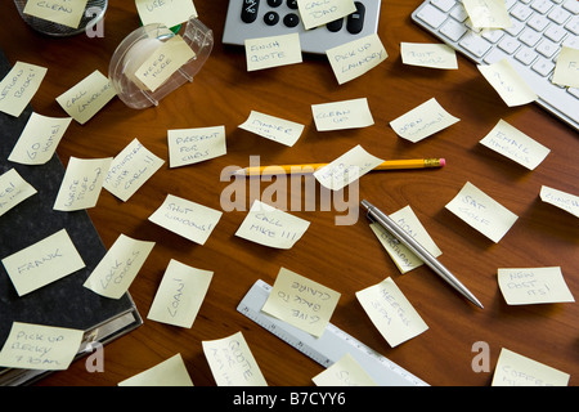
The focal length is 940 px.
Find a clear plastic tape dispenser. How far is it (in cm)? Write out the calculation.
Location: (144, 50)
Edges: (113, 85), (210, 30)
Size in pixels = √((210 − 113)² + (85 − 30)²) = 112 px
Real size ≈ 10.2 cm
Depth = focal length × real size / size in pixels = 940 × 10.2 / 112 = 85.6 cm
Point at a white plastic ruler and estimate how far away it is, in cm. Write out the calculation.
Location: (326, 343)
Edges: (241, 301), (427, 385)
Size in pixels = √((427 − 241)² + (385 − 301)²) = 204 px
Real size ≈ 16.4 cm
Depth = focal length × real size / size in pixels = 940 × 16.4 / 204 = 75.6 cm
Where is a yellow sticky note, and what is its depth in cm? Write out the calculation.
Location: (301, 301)
Edges: (272, 289), (331, 316)
Size in pixels = √((331 − 272)² + (316 − 289)²) = 65 px
Real size ≈ 5.3 cm
Depth = focal length × real size / size in pixels = 940 × 5.3 / 65 = 76.6 cm
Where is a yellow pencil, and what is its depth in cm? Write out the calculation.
Location: (317, 166)
Edges: (237, 171), (445, 161)
Size in pixels = √((445 − 237)² + (171 − 161)²) = 208 px
Real size ≈ 18.3 cm
Depth = focal length × real size / size in pixels = 940 × 18.3 / 208 = 82.7 cm
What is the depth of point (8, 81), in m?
0.876
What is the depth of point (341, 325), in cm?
76.4
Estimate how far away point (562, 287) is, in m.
0.775
